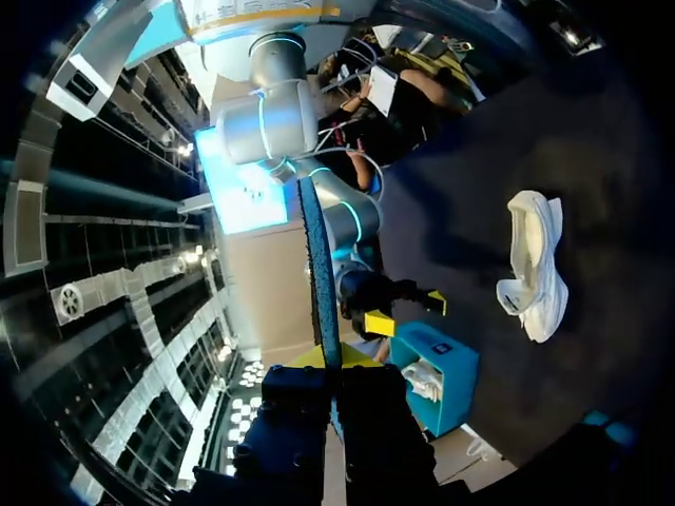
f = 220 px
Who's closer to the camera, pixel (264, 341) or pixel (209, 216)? The nearer one is pixel (264, 341).
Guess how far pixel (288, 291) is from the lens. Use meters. 2.50 m from the camera.
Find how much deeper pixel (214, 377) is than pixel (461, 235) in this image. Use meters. by 4.75 m
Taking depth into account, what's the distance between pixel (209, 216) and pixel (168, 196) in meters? My estimate is 1.76 m.
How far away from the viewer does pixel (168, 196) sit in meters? 4.57 m.
